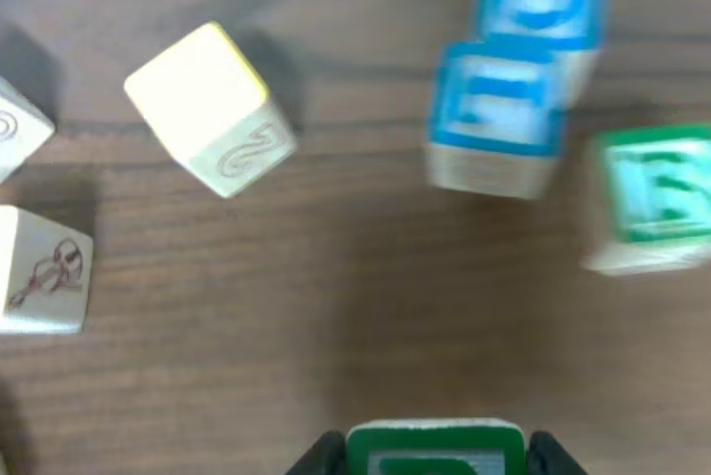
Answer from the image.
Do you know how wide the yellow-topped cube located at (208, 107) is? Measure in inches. 1.2 in
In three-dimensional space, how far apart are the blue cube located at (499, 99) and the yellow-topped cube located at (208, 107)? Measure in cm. Close to 7.5 cm.
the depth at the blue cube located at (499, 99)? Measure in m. 0.131 m.
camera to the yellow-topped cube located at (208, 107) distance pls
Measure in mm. The camera is 135 mm from the yellow-topped cube located at (208, 107).
